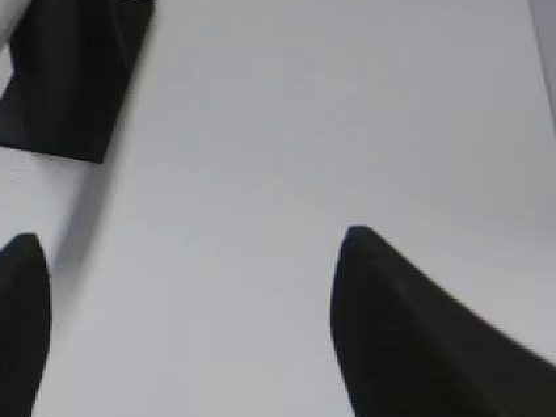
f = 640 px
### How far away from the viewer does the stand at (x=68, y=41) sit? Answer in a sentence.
From the viewpoint of this photo, the stand is 37.5 cm away.

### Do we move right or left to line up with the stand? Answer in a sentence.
To bring the tool in line with the stand, nudge it left.

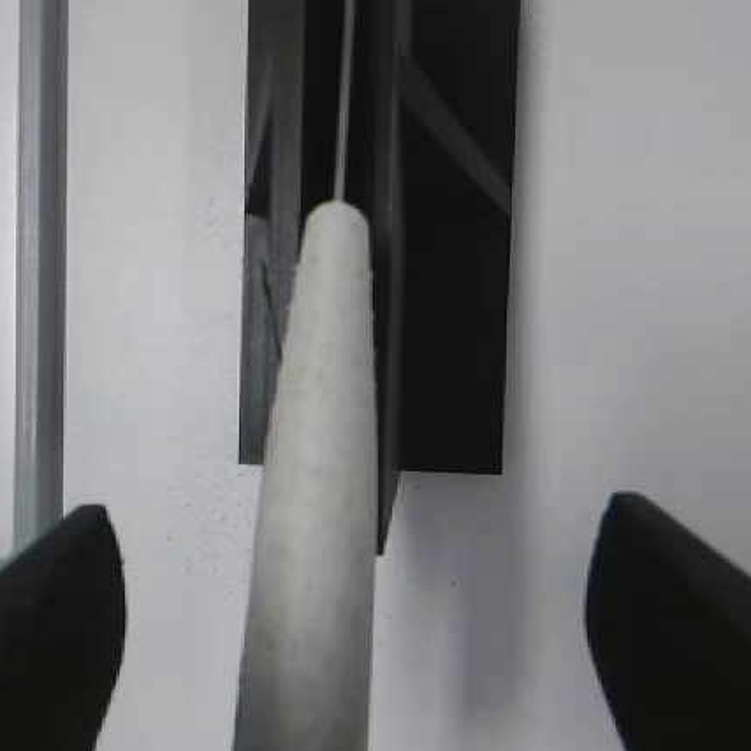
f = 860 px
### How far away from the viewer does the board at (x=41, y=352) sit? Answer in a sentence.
From the viewpoint of this photo, the board is 25.9 cm away.

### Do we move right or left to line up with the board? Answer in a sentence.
To bring the tool in line with the board, nudge it left.

